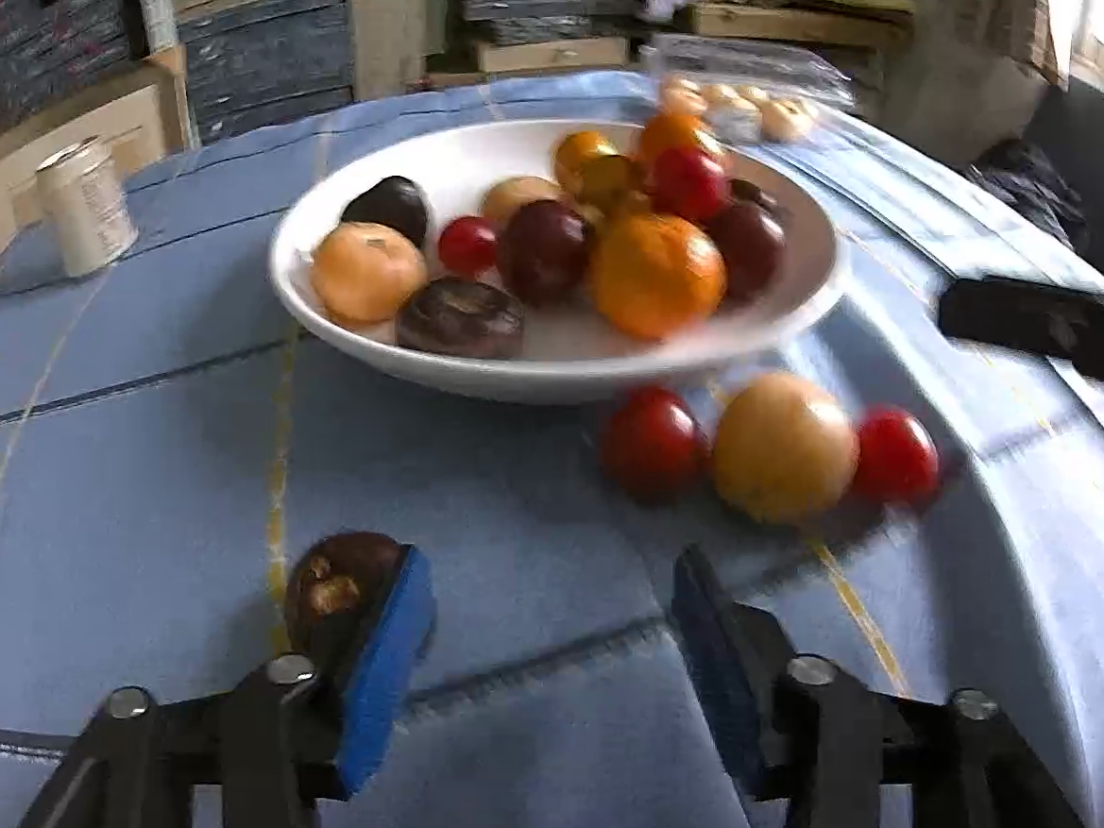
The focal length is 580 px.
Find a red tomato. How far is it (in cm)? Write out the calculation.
Pixel: (653, 438)
Edge pixels: (617, 410), (691, 484)
Size in pixels = √((691 - 617)² + (484 - 410)²) = 105 px
Real size ≈ 3.0 cm
Depth = focal length · real size / size in pixels = 580 · 3.0 / 105 = 16.6 cm
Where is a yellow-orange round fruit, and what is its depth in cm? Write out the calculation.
Pixel: (657, 272)
Edge pixels: (589, 270), (723, 284)
Size in pixels = √((723 - 589)² + (284 - 270)²) = 135 px
Real size ≈ 4.8 cm
Depth = focal length · real size / size in pixels = 580 · 4.8 / 135 = 20.6 cm
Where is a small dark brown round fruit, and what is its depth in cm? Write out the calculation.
Pixel: (548, 243)
Edge pixels: (505, 228), (581, 276)
Size in pixels = √((581 - 505)² + (276 - 228)²) = 90 px
Real size ≈ 3.4 cm
Depth = focal length · real size / size in pixels = 580 · 3.4 / 90 = 21.9 cm
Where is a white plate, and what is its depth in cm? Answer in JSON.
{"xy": [464, 158], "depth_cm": 32.7}
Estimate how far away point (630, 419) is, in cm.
16.4
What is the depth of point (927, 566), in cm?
15.1
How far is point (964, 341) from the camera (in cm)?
12.1
